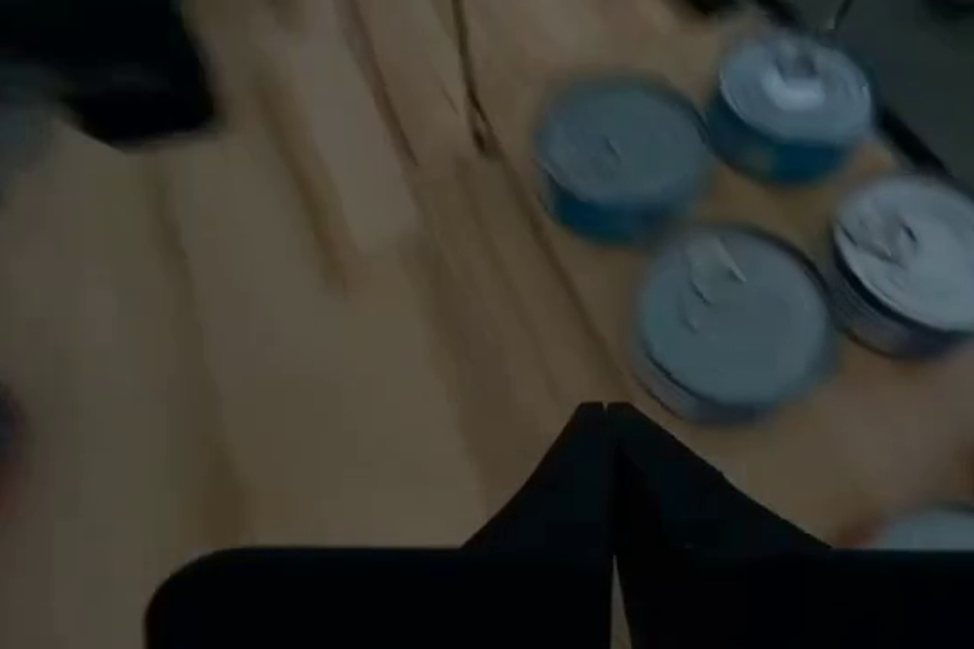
Q: need width of the can at (623, 146)
a: 5.1 inches b: 3.2 inches c: 12.4 inches d: 7.9 inches
A: b: 3.2 inches
Q: What is the depth value of the can at (623, 146)?
a: 5.7 inches b: 2.9 inches c: 11.1 inches
A: c: 11.1 inches
Q: Give the depth of the tin at (735, 336) relative to the camera.
a: 9.6 inches b: 4.6 inches c: 19.9 inches
A: a: 9.6 inches
